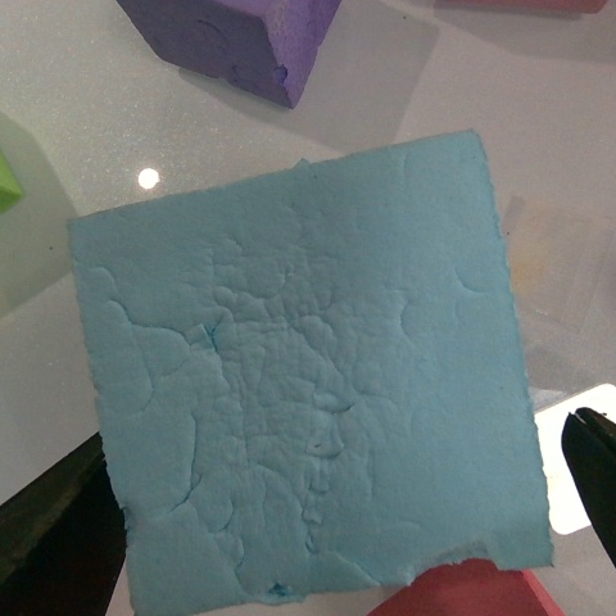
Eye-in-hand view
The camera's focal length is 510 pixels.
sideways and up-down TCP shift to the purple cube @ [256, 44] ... Left by 0.024 meters, up by 0.063 meters
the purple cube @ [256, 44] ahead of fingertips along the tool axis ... 0.096 meters
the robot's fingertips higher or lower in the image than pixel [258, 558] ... Higher
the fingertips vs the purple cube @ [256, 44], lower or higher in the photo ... Lower
